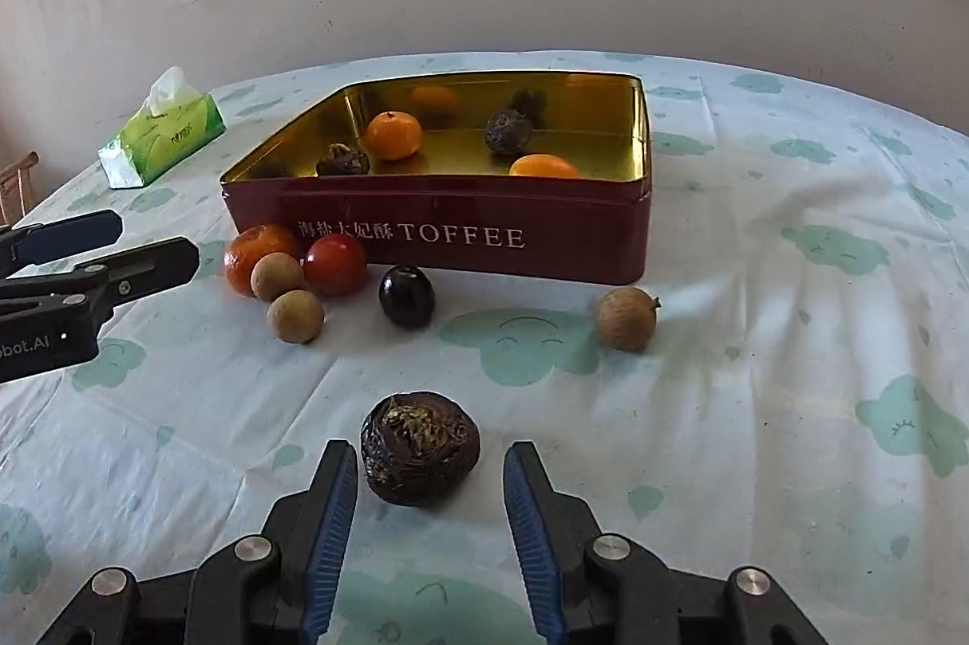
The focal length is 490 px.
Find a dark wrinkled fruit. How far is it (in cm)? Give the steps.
Pixel: (419, 445)
Opposite edges: (414, 392), (426, 503)
Size in the image = √((426 - 414)² + (503 - 392)²) = 112 px
Actual size ≈ 3.6 cm
Depth = focal length × actual size / size in the image = 490 × 3.6 / 112 = 15.8 cm
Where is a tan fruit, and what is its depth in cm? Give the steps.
Pixel: (294, 316)
Opposite edges: (267, 316), (323, 316)
Size in the image = 323 - 267 = 56 px
Actual size ≈ 2.6 cm
Depth = focal length × actual size / size in the image = 490 × 2.6 / 56 = 22.8 cm
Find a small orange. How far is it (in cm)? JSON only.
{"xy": [392, 135], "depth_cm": 33.8}
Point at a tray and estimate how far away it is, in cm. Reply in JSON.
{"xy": [440, 207], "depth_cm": 22.2}
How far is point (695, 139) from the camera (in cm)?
31.6
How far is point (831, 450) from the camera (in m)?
0.131
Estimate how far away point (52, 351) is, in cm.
11.5
